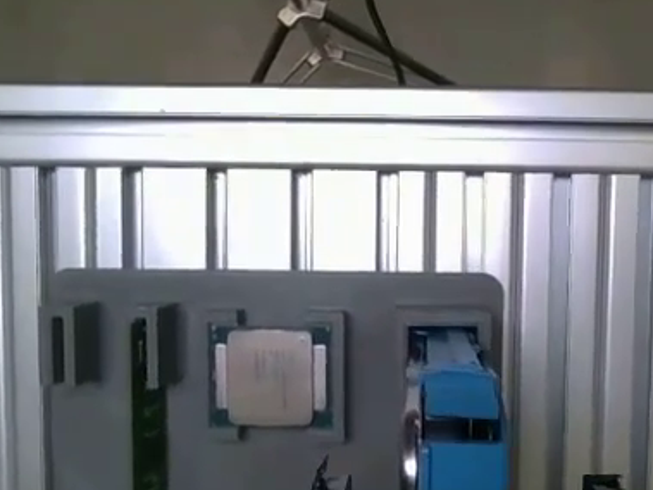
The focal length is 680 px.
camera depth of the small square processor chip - 29.6 centimetres
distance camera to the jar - Not in view
